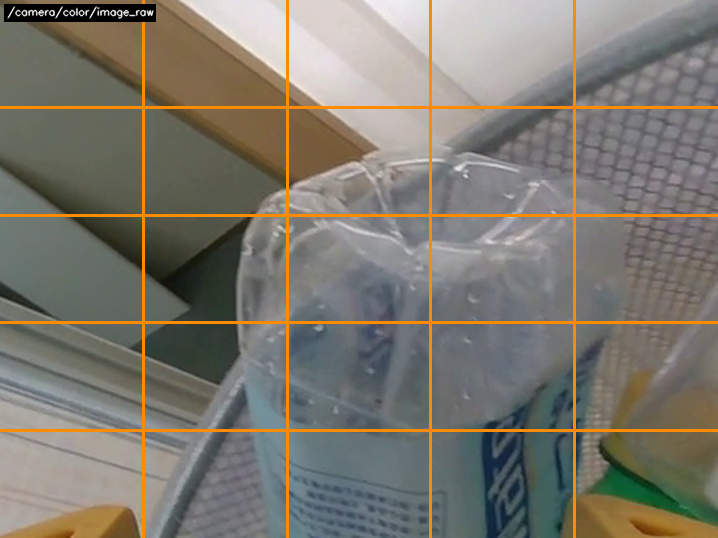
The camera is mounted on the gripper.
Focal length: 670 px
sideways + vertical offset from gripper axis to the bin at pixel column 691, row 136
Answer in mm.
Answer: Right: 63 mm and up: 43 mm
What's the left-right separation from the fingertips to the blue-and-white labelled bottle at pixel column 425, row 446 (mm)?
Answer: Right: 11 mm
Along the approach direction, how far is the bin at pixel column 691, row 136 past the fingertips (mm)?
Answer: 52 mm
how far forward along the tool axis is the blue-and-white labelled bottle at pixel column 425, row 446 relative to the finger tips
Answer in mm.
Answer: 5 mm
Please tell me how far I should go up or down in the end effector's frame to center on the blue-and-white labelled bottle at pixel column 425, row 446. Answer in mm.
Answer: Up: 10 mm
